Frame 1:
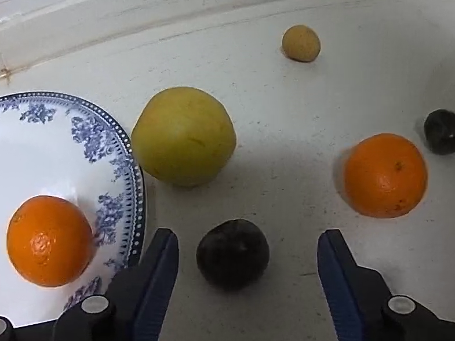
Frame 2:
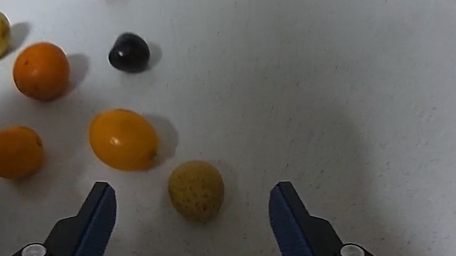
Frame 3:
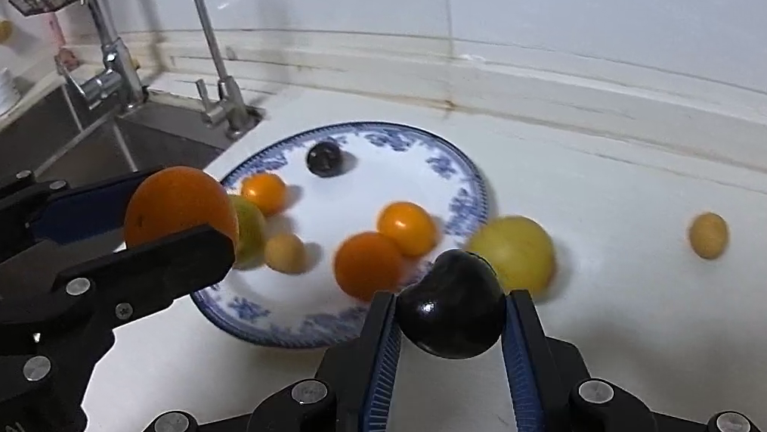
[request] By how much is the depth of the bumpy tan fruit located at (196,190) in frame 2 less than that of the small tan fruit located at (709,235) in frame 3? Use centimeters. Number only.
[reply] 11.5
